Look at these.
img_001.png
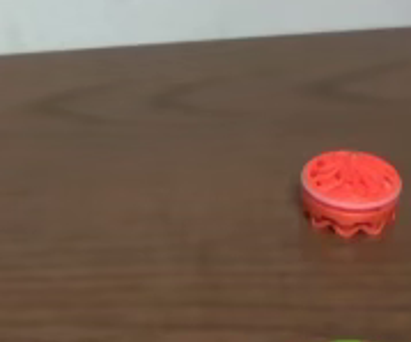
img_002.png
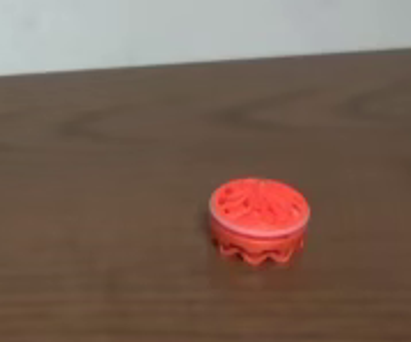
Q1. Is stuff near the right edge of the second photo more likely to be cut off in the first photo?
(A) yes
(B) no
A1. A

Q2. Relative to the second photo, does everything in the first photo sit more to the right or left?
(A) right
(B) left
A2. A

